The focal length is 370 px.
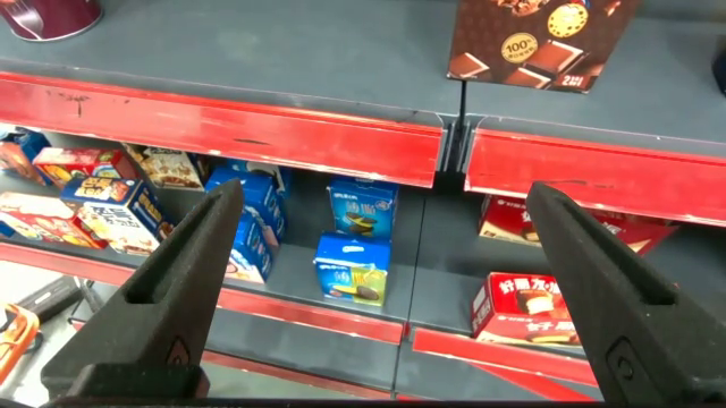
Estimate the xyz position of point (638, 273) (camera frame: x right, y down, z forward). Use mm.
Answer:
(62, 16, 82)

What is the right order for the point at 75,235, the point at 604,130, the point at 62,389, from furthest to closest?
the point at 75,235 > the point at 604,130 > the point at 62,389

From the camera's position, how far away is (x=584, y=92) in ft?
0.74

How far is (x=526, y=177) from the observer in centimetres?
22.7

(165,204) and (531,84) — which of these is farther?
(165,204)

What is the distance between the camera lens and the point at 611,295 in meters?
0.08

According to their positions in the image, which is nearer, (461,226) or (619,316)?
(619,316)

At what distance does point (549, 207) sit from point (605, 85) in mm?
177

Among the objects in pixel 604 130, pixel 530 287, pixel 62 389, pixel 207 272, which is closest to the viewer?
pixel 62 389

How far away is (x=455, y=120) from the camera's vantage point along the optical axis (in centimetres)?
22.4

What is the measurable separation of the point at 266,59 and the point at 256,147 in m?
0.07

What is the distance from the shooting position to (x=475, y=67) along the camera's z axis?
229 mm

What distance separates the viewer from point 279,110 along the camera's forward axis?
0.24 m

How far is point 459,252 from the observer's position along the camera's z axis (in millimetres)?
626

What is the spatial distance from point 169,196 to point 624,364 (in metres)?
0.77

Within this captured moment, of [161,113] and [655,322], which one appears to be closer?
[655,322]

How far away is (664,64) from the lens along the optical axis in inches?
9.47

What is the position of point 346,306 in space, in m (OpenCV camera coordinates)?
(-0.023, 0.162, 0.579)

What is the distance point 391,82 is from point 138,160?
0.59 metres

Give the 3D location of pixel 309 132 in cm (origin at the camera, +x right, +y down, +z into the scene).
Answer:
(-3.4, -4.7, 24.2)

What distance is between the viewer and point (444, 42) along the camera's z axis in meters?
0.27

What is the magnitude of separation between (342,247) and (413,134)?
0.29 m

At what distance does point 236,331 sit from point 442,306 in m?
0.49
